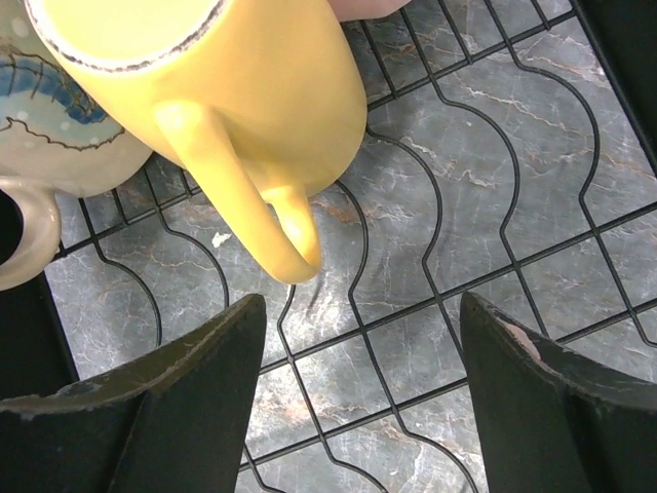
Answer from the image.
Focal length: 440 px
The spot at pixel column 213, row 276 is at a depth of 9.3 inches.
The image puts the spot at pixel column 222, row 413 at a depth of 4.2 inches.
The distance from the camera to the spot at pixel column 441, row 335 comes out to 8.2 inches.
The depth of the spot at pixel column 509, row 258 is 8.0 inches.
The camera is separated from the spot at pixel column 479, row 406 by 4.6 inches.
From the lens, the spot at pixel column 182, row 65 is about 4.0 inches away.
